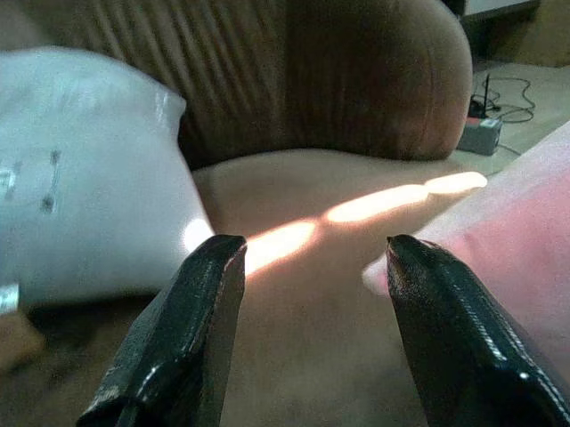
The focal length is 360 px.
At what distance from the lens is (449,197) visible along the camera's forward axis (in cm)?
50.6

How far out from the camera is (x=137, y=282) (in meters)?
0.330

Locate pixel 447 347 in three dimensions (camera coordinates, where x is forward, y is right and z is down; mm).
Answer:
(67, 30, 25)

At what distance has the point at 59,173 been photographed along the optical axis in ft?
1.024

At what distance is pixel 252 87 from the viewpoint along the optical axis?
686 millimetres

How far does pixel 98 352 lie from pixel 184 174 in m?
0.201

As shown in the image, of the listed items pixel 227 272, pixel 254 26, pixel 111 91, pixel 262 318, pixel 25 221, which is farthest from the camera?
pixel 254 26

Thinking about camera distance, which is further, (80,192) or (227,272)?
(80,192)

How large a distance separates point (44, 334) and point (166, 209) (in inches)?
7.16

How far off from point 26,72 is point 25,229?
0.271 metres

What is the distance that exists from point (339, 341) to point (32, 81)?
448 mm

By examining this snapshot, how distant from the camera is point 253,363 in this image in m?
0.324

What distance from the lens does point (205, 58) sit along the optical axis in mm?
663

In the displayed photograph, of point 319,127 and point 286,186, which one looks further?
point 319,127

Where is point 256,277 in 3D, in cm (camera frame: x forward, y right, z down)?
(38.3, -3.3, 6.8)

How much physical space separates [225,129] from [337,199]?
30.9 cm

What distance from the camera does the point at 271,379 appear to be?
0.318 metres

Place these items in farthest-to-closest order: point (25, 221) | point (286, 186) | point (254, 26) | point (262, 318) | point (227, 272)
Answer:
point (254, 26) → point (286, 186) → point (262, 318) → point (25, 221) → point (227, 272)

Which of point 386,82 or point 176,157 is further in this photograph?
point 386,82

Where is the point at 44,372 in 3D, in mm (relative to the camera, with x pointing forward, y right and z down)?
(339, -228, 148)

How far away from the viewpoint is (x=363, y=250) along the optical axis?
411mm

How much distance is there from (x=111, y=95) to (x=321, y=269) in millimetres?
316

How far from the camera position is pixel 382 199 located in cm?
49.4
